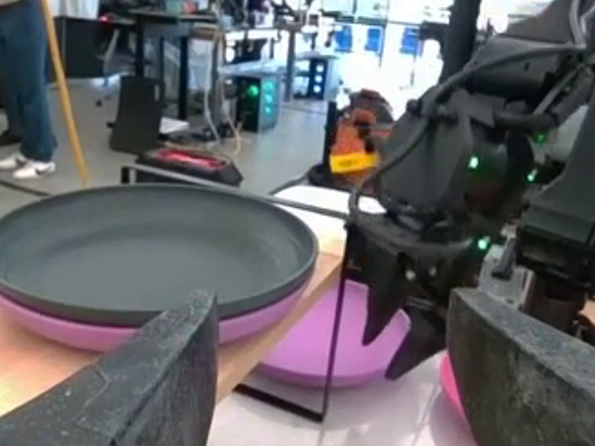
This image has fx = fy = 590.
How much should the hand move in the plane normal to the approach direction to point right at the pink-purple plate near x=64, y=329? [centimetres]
Left 11.3 centimetres, down 9.0 centimetres
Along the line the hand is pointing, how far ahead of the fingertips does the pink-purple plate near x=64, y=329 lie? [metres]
About 0.151 metres
